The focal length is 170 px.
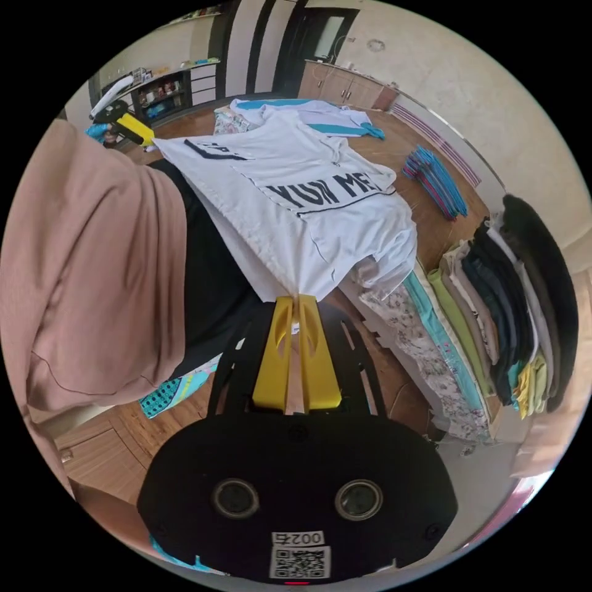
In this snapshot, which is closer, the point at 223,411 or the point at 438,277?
the point at 223,411

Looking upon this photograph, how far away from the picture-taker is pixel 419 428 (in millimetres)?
1084

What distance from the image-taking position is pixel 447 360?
586mm

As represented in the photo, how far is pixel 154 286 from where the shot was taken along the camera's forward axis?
185 mm

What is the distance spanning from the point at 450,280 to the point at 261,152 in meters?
0.827

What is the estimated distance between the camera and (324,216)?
411 mm

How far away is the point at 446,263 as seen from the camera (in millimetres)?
521

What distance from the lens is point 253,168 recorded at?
0.421 meters

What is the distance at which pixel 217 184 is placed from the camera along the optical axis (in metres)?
0.316

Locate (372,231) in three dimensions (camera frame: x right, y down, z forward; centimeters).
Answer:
(24.2, -21.8, 51.0)

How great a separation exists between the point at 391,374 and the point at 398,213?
1.170m

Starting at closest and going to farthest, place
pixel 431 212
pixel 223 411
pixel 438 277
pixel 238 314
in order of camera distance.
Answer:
pixel 223 411 → pixel 238 314 → pixel 438 277 → pixel 431 212

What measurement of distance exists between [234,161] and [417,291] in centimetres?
77.0

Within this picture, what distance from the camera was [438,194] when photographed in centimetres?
67.1

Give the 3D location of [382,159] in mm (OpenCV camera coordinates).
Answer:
(469, -776, 709)

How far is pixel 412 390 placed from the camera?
1.162 m

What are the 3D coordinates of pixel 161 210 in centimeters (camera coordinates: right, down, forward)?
(-21.9, -14.1, 20.4)

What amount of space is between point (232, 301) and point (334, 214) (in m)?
0.361

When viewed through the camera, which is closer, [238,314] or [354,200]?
[238,314]

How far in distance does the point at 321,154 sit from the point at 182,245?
67.3 centimetres

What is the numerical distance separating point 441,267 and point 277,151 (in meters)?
0.773

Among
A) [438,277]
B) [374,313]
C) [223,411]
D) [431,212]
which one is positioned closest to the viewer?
[223,411]

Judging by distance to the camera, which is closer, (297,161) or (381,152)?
(297,161)
